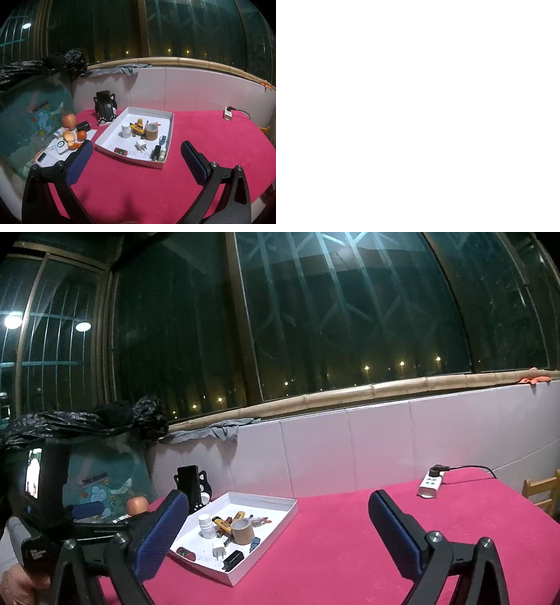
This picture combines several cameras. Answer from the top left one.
> What's the physical length of the brown tape roll at (152, 132)?
a. 4 centimetres
b. 7 centimetres
c. 3 centimetres
b
> What's the straight distance from the black charger at (83, 126) over to the phone stand at (113, 101)?
a. 21 centimetres
b. 45 centimetres
c. 10 centimetres
a
> Do you know how wide the brown tape roll at (152, 132) is?
a. 3 centimetres
b. 8 centimetres
c. 5 centimetres
d. 13 centimetres
c
